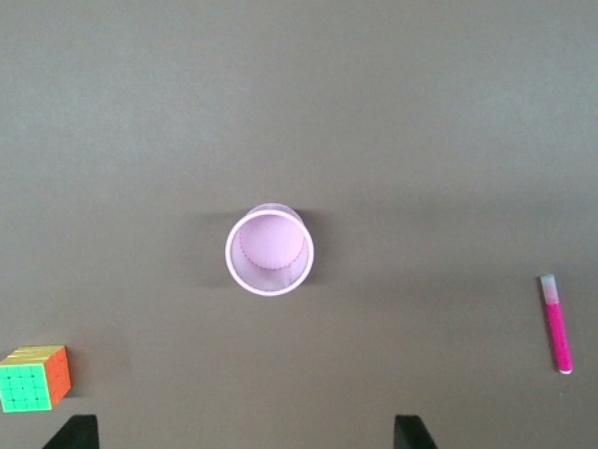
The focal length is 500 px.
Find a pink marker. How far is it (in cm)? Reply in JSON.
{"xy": [549, 284], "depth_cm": 61.0}
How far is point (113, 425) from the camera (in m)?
0.66
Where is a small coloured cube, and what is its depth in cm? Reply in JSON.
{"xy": [34, 375], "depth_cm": 58.5}
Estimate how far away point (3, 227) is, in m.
0.61
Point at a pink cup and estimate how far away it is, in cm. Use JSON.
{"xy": [269, 249], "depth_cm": 60.1}
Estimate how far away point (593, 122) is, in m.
0.58
